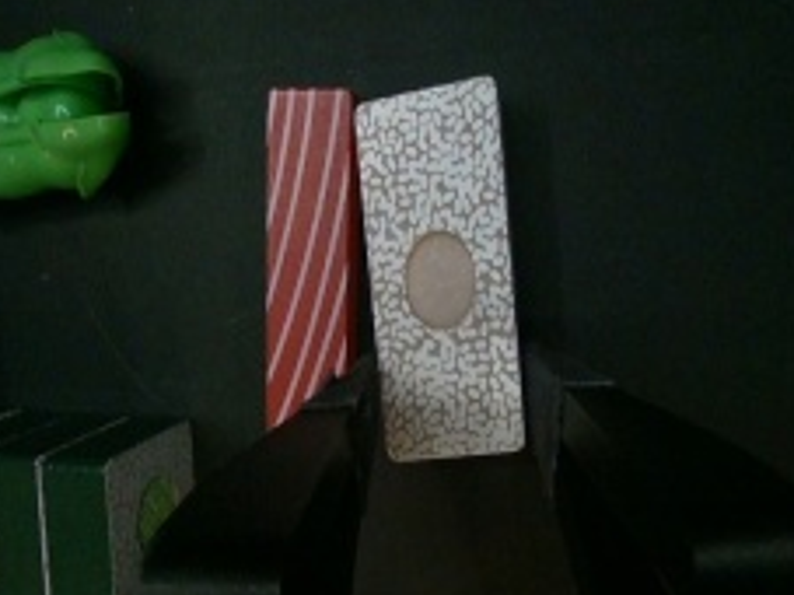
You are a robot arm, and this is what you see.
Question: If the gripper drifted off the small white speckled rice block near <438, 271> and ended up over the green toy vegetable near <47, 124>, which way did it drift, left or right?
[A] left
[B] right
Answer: A

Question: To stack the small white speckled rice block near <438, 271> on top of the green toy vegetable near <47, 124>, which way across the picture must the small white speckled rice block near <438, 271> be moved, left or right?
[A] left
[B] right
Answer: A

